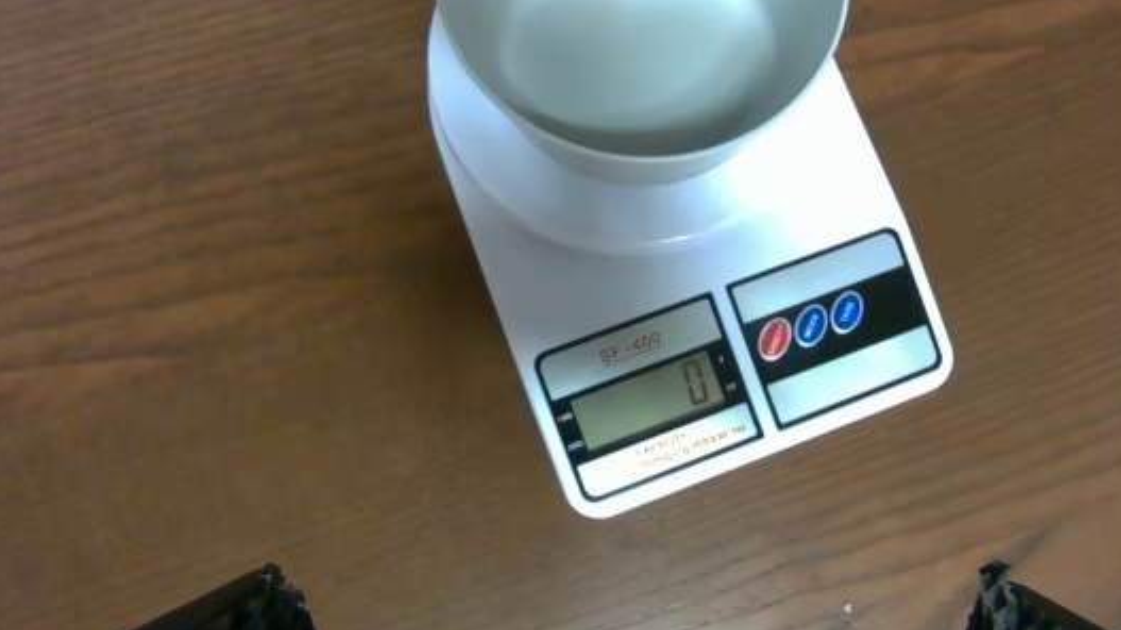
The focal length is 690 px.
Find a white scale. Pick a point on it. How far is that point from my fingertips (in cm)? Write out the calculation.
Where the fingertips would meet: at (634, 622), depth ~ 9.5 cm
White scale: at (717, 311), depth ~ 24.7 cm
Ahead = object depth - fingertip depth = 24.7 - 9.5 = 15.2 cm
Right of the fingertips ~ 2.8 cm
Down from the fingertips ~ -5.7 cm
Total distance = sqrt(ahead**2 + right**2 + down**2) = sqrt(15.2**2 + 2.8**2 + (-5.7)**2) = 16.5 cm
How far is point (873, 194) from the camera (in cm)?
25.4
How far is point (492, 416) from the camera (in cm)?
25.8
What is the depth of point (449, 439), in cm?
25.6
